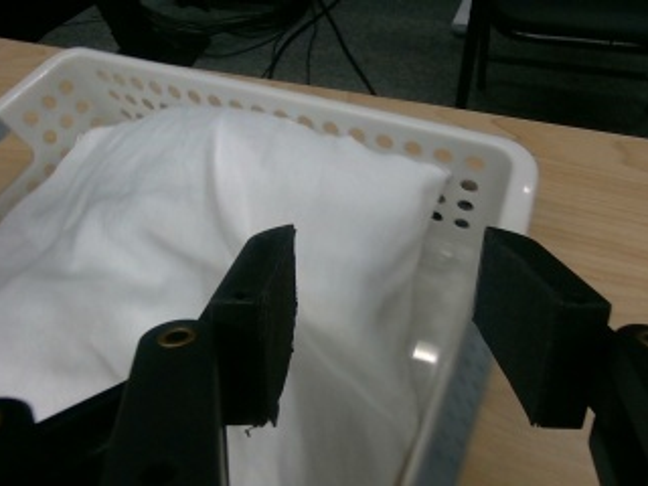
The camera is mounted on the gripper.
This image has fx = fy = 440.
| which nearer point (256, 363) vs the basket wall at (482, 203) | Point (256, 363) |
